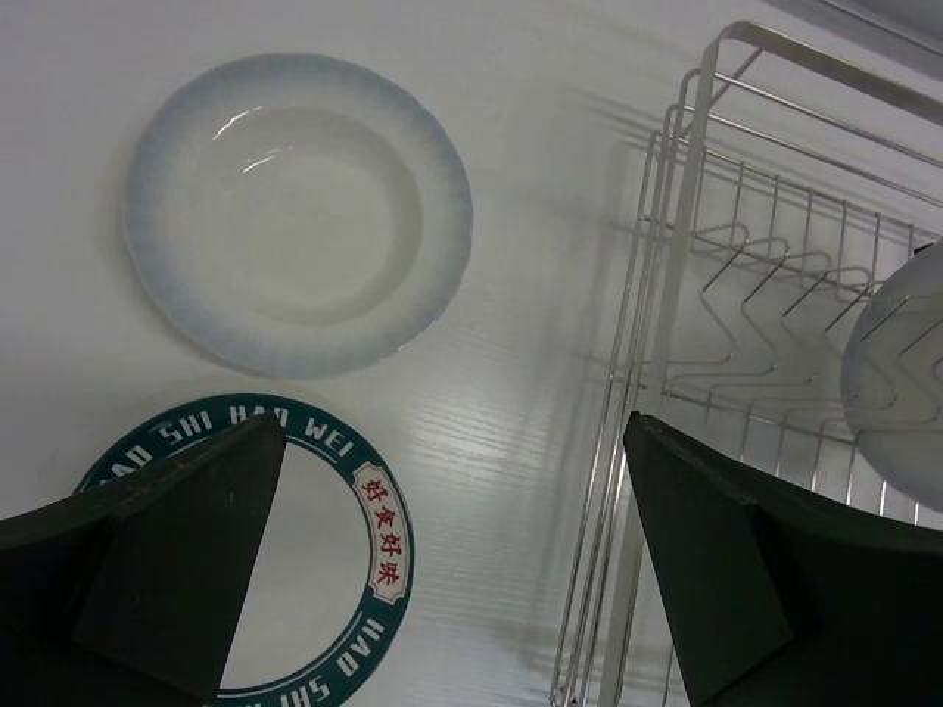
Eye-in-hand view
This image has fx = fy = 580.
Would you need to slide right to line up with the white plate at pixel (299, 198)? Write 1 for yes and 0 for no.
0
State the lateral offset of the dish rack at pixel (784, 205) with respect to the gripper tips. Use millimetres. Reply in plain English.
239 millimetres right, approximately.
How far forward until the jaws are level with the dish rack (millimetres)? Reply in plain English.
Roughly 278 millimetres.
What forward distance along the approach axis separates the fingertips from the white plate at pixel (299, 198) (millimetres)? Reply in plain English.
206 millimetres in the pointing direction.
